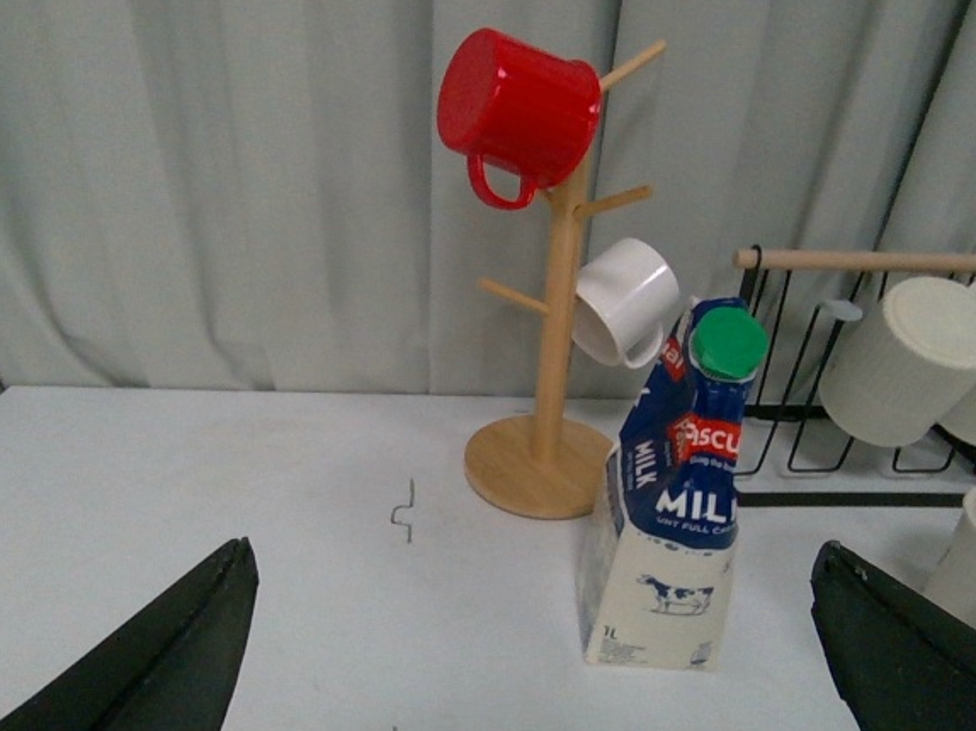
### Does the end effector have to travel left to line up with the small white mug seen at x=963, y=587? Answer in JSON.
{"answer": false}

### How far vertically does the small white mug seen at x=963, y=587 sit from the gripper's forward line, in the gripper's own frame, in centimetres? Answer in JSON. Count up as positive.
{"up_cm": -20.9}

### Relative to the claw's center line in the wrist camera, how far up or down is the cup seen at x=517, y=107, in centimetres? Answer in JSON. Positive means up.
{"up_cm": 2.6}

